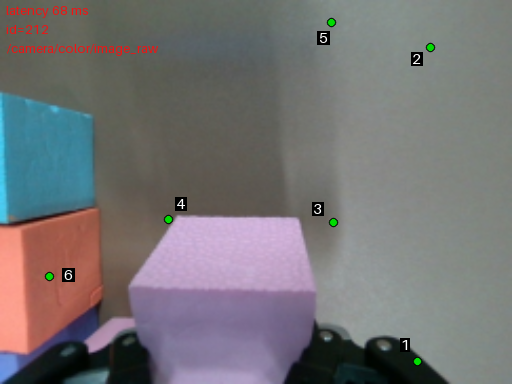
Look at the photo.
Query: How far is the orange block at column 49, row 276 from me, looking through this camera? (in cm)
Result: 15.9cm
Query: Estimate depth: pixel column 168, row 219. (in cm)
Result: 19.6cm
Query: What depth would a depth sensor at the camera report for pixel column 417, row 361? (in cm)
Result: 9.7cm
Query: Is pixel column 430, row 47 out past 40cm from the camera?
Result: no
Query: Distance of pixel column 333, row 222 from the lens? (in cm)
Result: 18.4cm
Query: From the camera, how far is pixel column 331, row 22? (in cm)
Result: 17.5cm
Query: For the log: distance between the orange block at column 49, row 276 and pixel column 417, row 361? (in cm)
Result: 17.1cm
